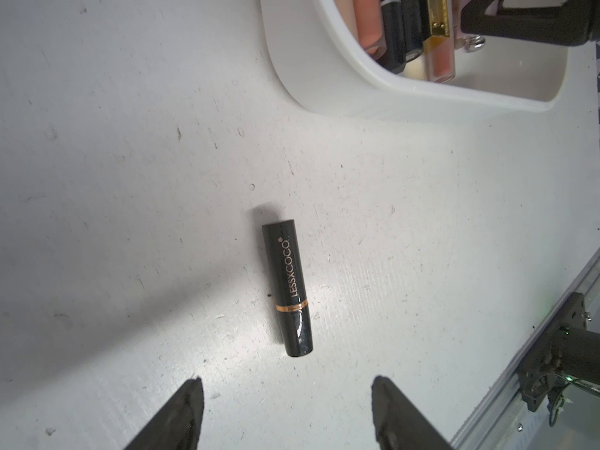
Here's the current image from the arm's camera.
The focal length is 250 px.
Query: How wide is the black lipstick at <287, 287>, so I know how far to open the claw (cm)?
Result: 2.0 centimetres
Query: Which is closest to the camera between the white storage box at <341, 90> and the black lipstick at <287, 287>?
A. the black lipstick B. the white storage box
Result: B. the white storage box
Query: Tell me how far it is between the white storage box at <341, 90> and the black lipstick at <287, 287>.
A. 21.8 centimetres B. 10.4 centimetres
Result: B. 10.4 centimetres
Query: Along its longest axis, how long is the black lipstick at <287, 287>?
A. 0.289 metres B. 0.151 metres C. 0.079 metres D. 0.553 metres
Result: C. 0.079 metres
